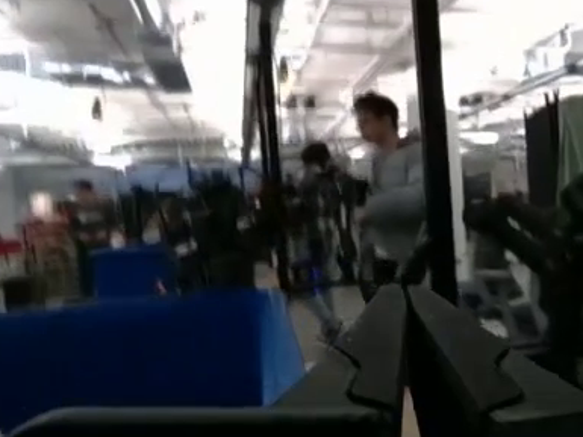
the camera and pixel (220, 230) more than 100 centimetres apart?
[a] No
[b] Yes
a
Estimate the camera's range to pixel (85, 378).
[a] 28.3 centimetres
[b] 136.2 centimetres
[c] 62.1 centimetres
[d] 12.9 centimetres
c
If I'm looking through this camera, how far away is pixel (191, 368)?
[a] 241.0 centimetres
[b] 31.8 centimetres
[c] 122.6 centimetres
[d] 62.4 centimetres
d
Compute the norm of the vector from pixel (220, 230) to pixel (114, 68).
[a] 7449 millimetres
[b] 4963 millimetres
b
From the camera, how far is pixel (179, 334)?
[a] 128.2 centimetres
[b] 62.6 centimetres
b
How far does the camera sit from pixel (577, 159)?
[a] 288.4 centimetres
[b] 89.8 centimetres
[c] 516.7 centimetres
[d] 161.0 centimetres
a
